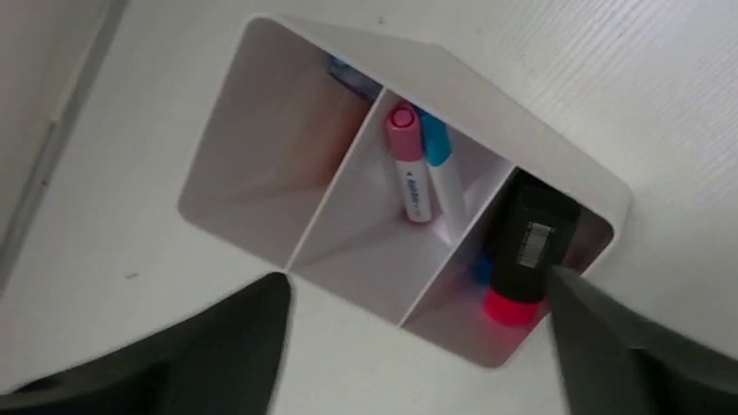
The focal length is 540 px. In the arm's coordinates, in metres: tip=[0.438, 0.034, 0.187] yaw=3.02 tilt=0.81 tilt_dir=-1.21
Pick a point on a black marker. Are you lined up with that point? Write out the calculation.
Black marker: at (526, 251)
Going straight down, the gripper lands at: (511, 226)
Offset right in the picture ≈ 0.004 m
Offset up in the picture ≈ -0.011 m
Picture right, in the arm's axes = (cos(yaw), sin(yaw)) = (cos(3.02), sin(3.02)) = (-0.993, 0.121)
Picture up, in the arm's axes = (-sin(yaw), cos(yaw)) = (-0.121, -0.993)
Move = offset right * picture right + offset up * picture up = 0.004 * (-0.993, 0.121) + (-0.011) * (-0.121, -0.993) = (-0.003, 0.011) m
Goal = tip + move = (0.438, 0.034) + (-0.003, 0.011) = (0.435, 0.045) m
Distance to move = sqrt((-0.003)^2 + 0.011^2) = 0.011 m
Lined up (within 0.02 m)? 0.011 < 0.02, so yes
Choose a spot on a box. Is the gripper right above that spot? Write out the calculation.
Box: at (243, 139)
Going straight down, the gripper lands at: (511, 226)
Offset right in the picture ≈ -0.101 m
Offset up in the picture ≈ 0.037 m
Picture right, in the arm's axes = (cos(yaw), sin(yaw)) = (cos(3.02), sin(3.02)) = (-0.993, 0.121)
Picture up, in the arm's axes = (-sin(yaw), cos(yaw)) = (-0.121, -0.993)
Move = offset right * picture right + offset up * picture up = -0.101 * (-0.993, 0.121) + 0.037 * (-0.121, -0.993) = (0.096, -0.049) m
Goal = tip + move = (0.438, 0.034) + (0.096, -0.049) = (0.534, -0.015) m
Distance to move = sqrt(0.096^2 + (-0.049)^2) = 0.108 m
Lined up (within 0.02 m)? 0.108 >= 0.02, so no
